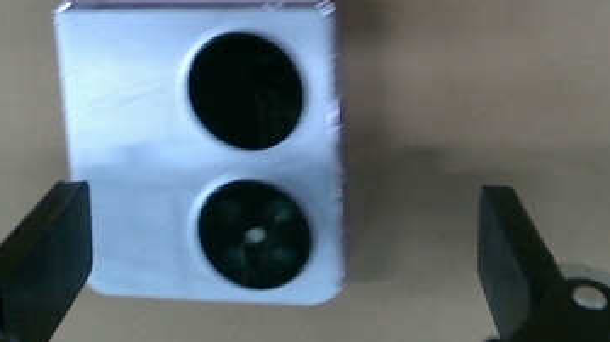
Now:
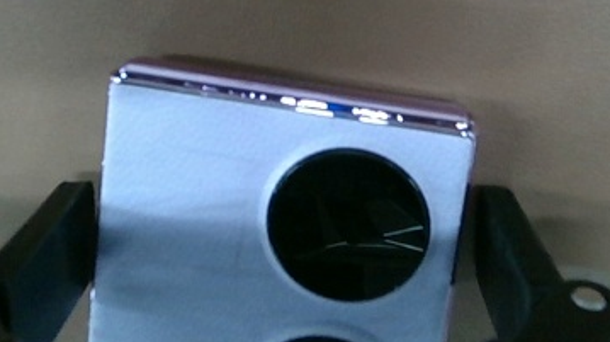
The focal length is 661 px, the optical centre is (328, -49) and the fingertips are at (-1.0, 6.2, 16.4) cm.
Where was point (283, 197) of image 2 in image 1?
[195, 76]
